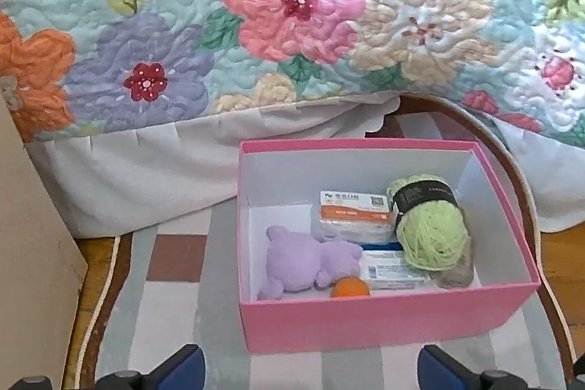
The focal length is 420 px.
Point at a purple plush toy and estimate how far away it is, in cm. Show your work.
Position in the image: (298, 261)
Opposite edges: (266, 262), (358, 274)
Span in the image = √((358 - 266)² + (274 - 262)²) = 93 px
Physical span ≈ 9.8 cm
Depth = focal length × physical span / span in the image = 420 × 9.8 / 93 = 44.3 cm
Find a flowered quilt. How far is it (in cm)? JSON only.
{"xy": [332, 18], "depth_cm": 38.5}
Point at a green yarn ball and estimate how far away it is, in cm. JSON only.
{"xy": [430, 224], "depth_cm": 41.4}
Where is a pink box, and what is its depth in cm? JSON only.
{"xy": [388, 320], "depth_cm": 37.2}
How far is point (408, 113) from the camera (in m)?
0.532
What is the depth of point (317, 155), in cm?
46.2
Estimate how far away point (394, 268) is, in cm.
45.6
